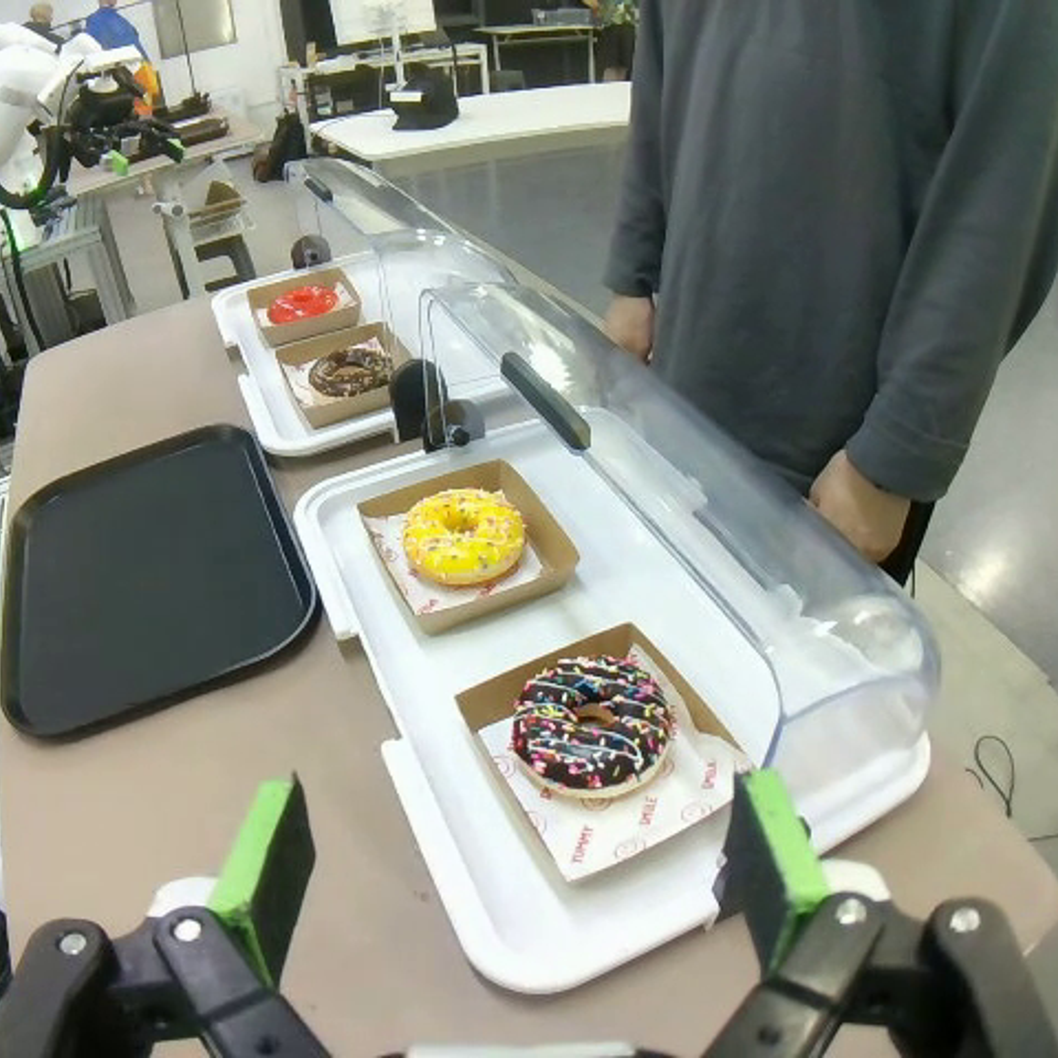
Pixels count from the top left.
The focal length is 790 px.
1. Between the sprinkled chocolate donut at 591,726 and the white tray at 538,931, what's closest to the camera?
white tray
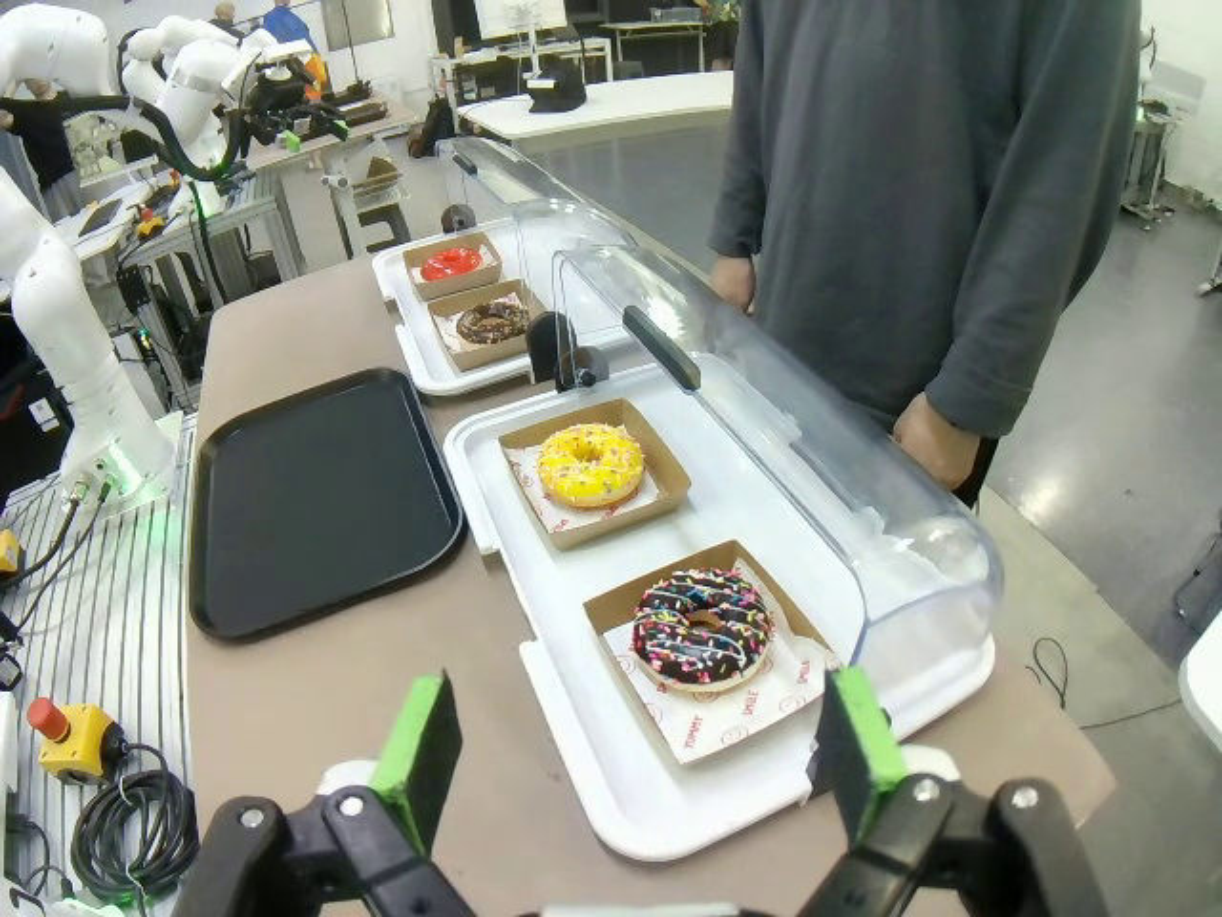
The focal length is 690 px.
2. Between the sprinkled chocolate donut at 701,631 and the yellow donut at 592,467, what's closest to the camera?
sprinkled chocolate donut
